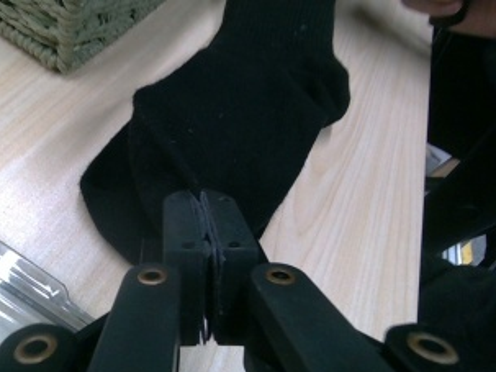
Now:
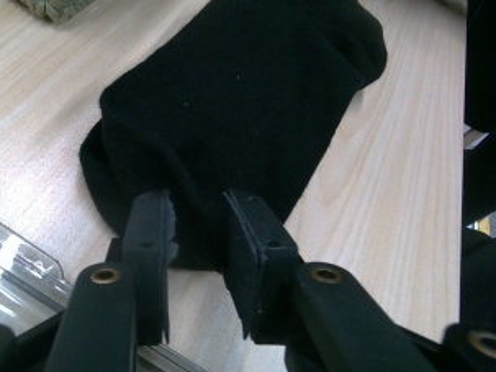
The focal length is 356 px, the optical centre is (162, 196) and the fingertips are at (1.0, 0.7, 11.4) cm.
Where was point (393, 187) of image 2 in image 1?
[360, 220]
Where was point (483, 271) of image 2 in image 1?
[445, 296]
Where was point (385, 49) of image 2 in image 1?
[349, 94]
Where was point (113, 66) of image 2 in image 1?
[114, 111]
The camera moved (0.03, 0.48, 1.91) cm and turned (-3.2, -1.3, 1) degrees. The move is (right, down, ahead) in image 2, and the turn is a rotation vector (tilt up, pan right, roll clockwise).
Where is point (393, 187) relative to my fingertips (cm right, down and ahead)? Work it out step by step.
Match in image 1: (360, 220)
Lens distortion: small
Without the rotation = (360, 220) rotated by (3.2, 1.3, -1) degrees = (371, 197)
Disparity in x = 371 − 393 = -22 px
Pixels from centre = 371 − 162 = 209 px
Depth = (focal length × move right − pixels from centre × move ahead) ÷ disparity = (356 × 0.03 − 209 × 1.91) ÷ (-22) = (10.68 − 399.19) ÷ (-22) = -388.51 ÷ (-22) = 17.7 cm
Right of the camera = (x − centre x) × depth ÷ focal length = (393 − 162) × 17.7 ÷ 356 = 11.5 cm
Down from the camera = (y − centre y) × depth ÷ focal length = (187 − 196) × 17.7 ÷ 356 = -0.4 cm
From the fingertips = (right, down, depth) − fingertips = (11.5, -0.4, 17.7) − (1.0, 0.7, 11.4) = (10.5, -1.1, 6.3) cm
Would closing now pinch that exact spot? no
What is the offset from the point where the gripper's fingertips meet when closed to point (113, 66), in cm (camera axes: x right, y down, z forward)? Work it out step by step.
Match in image 1: (114, 111)
Lens distortion: small
Without the rotation = (114, 111) rotated by (3.2, 1.3, -1) degrees = (120, 91)
Disparity in y = 91 − 66 = 25 px
Pixels from centre = 91 − 196 = -105 px
Depth = (focal length × move down − pixels from centre × move ahead) ÷ disparity = (356 × 0.48 − (-105) × 1.91) ÷ 25 = (170.88 − (-200.55)) ÷ 25 = 371.43 ÷ 25 = 14.9 cm
Right of the camera = (x − centre x) × depth ÷ focal length = (113 − 162) × 14.9 ÷ 356 = -2.1 cm
Down from the camera = (y − centre y) × depth ÷ focal length = (66 − 196) × 14.9 ÷ 356 = -5.4 cm
From the fingertips = (right, down, depth) − fingertips = (-2.1, -5.4, 14.9) − (1.0, 0.7, 11.4) = (-3.1, -6.1, 3.5) cm
Would closing now pinch that exact spot? no
